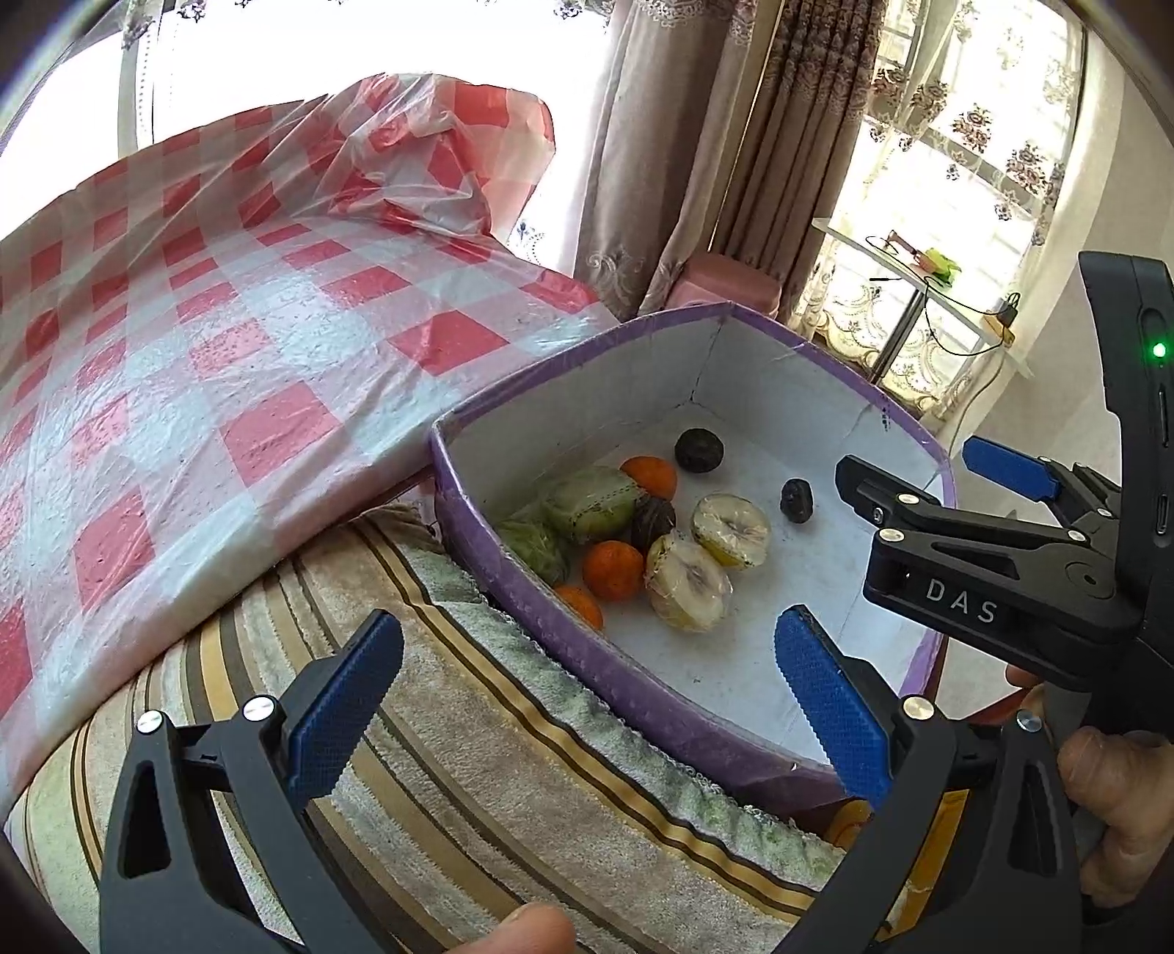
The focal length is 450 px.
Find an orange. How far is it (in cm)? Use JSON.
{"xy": [613, 568], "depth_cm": 26.7}
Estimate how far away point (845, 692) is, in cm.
7.1
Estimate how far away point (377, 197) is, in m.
0.365
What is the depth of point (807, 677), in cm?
8.7
